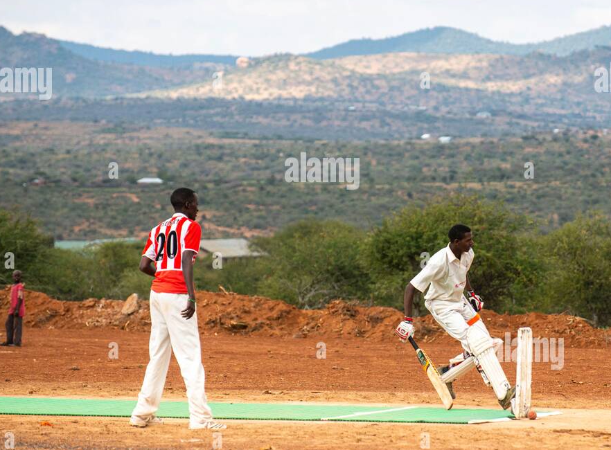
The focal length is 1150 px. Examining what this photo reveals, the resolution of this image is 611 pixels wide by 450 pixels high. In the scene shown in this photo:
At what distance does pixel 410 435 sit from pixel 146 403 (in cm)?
249

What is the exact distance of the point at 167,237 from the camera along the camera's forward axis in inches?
417

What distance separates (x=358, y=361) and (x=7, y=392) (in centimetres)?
674

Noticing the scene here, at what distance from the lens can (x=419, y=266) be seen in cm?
3273

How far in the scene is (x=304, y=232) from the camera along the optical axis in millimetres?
62963

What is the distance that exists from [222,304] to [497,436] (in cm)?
1575

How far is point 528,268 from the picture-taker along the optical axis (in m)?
32.6

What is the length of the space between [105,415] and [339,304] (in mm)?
13330

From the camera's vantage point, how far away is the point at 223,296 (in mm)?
26345

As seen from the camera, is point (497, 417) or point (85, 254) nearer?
point (497, 417)

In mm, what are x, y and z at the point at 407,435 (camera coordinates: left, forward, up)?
(-928, 10501, -1915)

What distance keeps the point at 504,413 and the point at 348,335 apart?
12173 millimetres

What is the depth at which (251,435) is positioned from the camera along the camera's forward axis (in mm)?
10647

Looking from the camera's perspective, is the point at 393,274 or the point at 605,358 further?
the point at 393,274

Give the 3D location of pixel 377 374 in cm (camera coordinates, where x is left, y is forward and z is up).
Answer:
(-112, 1800, -232)

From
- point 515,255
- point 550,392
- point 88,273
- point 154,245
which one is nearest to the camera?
point 154,245

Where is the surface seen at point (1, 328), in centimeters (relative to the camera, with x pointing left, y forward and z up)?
(663, 2528, -226)

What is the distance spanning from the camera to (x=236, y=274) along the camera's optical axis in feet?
175

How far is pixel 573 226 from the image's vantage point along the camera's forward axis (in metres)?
42.1

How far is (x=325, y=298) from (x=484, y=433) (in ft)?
93.1

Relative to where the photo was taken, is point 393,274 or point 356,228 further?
point 356,228

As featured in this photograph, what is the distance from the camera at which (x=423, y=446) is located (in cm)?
984

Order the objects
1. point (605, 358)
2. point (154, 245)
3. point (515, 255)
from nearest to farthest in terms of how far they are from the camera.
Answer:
1. point (154, 245)
2. point (605, 358)
3. point (515, 255)
